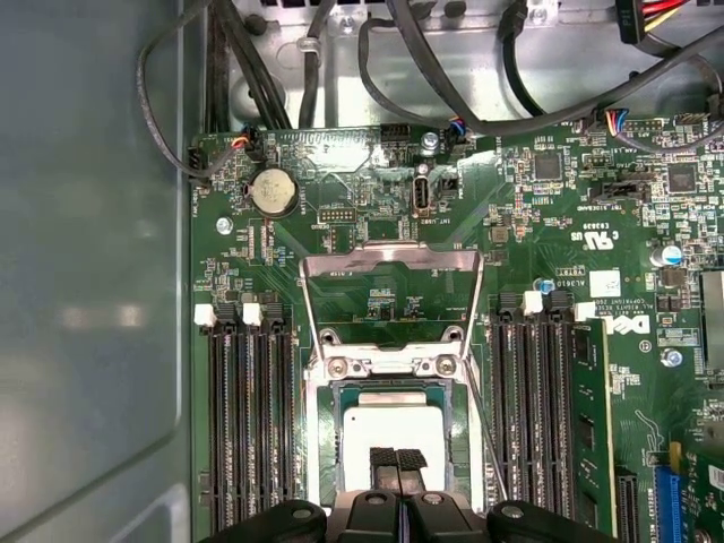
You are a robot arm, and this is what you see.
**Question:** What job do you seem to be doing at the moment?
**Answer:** I seem to be placing a processor in its socket or taking it out.

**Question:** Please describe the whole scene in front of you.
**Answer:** A green circuit board sits in a grey metal case, with dark cables running across the top and a round coin battery at the upper left. In the lower middle, a metal socket frame is open around a silver processor, and my black gripper reaches in from the bottom edge. Banks of black memory slots stand on both sides of the socket, with a memory module fitted on the right.

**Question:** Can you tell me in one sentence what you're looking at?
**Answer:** I'm looking down at a green Dell motherboard inside a metal computer case, with my gripper fingertips over the processor in its open socket.

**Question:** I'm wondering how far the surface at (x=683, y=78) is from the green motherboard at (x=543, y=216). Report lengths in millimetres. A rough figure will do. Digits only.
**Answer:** 100

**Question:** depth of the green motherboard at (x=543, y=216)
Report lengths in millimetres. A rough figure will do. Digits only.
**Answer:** 198

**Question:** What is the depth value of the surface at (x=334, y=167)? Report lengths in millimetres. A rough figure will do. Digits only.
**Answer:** 204

